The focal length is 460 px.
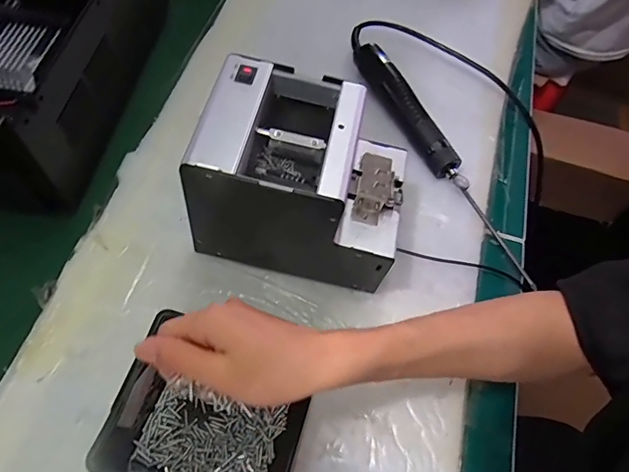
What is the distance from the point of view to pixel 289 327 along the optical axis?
0.30m

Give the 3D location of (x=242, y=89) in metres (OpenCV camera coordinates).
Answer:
(-0.058, -0.118, 0.372)

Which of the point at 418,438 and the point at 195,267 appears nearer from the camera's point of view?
the point at 418,438

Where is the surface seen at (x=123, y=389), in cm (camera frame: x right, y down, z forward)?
(-13.8, 11.1, 33.2)

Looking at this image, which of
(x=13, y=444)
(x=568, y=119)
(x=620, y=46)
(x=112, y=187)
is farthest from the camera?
(x=568, y=119)

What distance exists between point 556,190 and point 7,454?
1.12 meters

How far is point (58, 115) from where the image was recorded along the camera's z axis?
1.418ft

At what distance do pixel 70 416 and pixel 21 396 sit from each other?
4.4cm

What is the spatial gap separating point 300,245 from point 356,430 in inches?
6.48

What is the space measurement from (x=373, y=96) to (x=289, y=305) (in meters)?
0.30

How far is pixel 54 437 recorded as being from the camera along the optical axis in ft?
1.20

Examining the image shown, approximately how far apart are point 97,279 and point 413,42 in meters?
0.48

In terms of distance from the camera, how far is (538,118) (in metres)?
1.13

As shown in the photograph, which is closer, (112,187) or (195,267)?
(195,267)

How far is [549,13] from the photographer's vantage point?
0.97m

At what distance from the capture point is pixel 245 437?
0.36m

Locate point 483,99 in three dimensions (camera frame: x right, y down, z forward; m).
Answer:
(0.218, -0.176, 0.599)

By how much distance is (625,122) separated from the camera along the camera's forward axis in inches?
71.05

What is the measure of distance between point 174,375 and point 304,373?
81 mm

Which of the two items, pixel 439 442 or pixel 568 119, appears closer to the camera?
pixel 439 442

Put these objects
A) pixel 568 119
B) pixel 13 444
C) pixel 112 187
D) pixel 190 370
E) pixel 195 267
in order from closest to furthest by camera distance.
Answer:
pixel 190 370 → pixel 13 444 → pixel 195 267 → pixel 112 187 → pixel 568 119

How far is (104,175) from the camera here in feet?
1.62

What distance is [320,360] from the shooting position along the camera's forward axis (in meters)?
0.28
